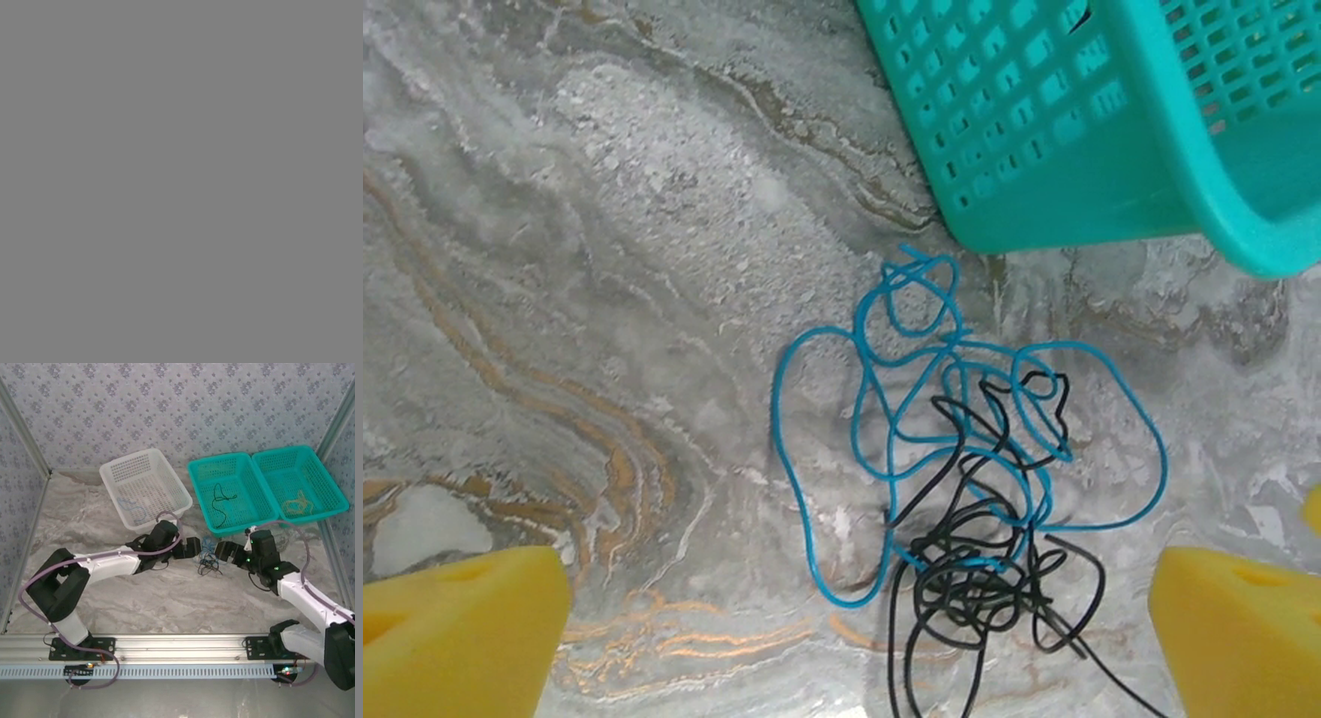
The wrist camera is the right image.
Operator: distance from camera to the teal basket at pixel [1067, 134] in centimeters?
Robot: 15.2 centimetres
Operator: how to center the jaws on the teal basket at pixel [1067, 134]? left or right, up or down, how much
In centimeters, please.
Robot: 5.4 centimetres to the right / 5.9 centimetres up
